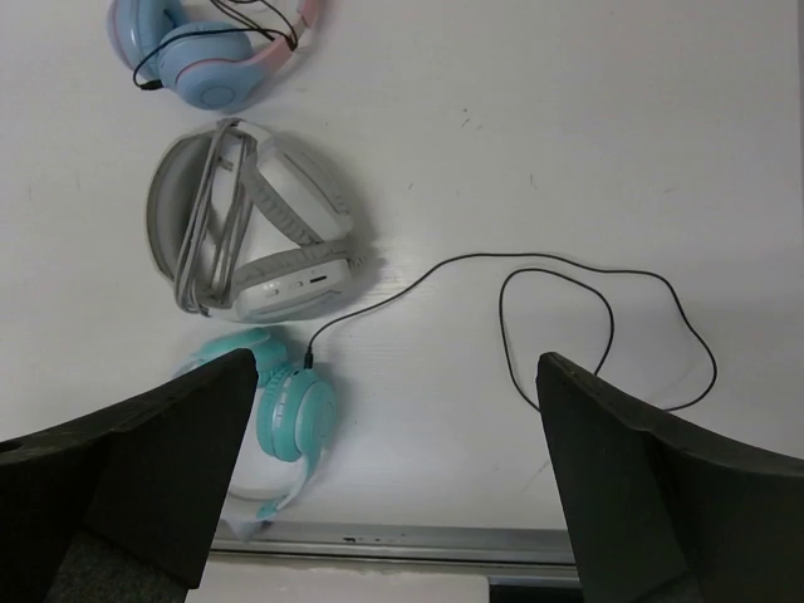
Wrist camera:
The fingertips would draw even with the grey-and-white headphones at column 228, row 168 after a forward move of thirty-five centimetres.
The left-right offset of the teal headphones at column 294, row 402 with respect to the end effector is ten centimetres left.
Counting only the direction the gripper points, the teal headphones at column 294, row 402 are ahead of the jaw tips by thirteen centimetres.
